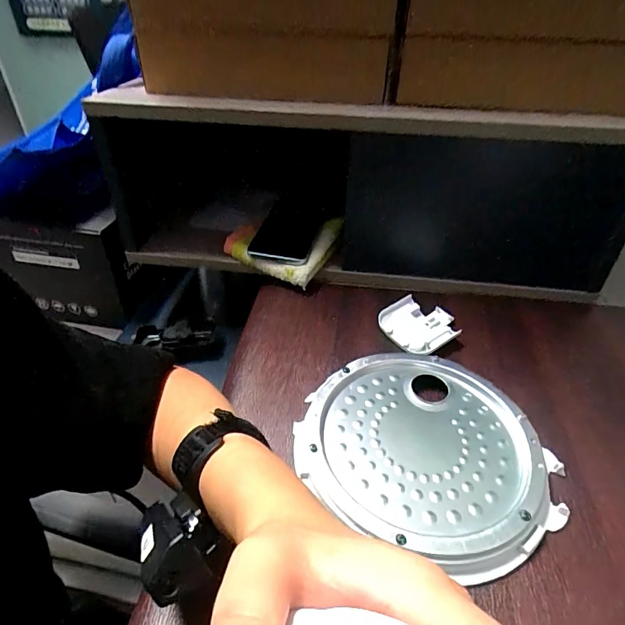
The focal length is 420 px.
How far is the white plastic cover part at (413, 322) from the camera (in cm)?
46.8
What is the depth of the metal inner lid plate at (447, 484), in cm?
34.6
